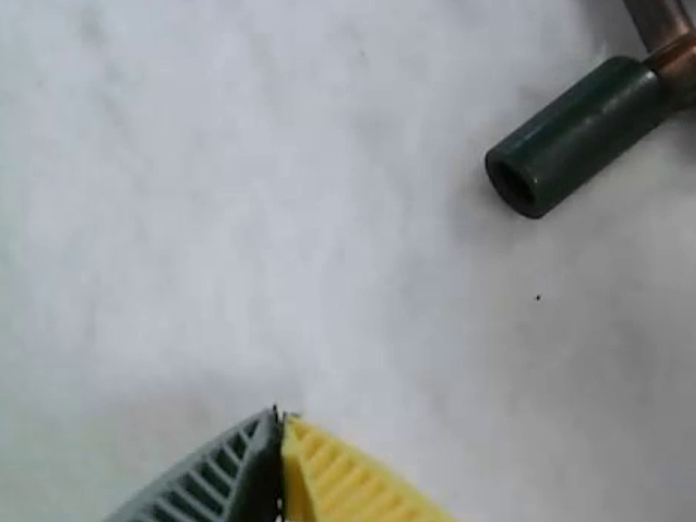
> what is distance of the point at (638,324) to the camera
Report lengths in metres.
It's about 0.147 metres away.
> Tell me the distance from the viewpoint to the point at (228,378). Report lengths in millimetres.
It's roughly 146 millimetres from the lens.
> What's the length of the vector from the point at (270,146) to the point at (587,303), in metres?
Somewhere around 0.079 metres.
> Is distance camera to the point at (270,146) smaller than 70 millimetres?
Nope.
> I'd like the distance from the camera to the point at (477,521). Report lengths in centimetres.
It's about 13.8 centimetres away.
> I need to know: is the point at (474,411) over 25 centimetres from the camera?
Nope.
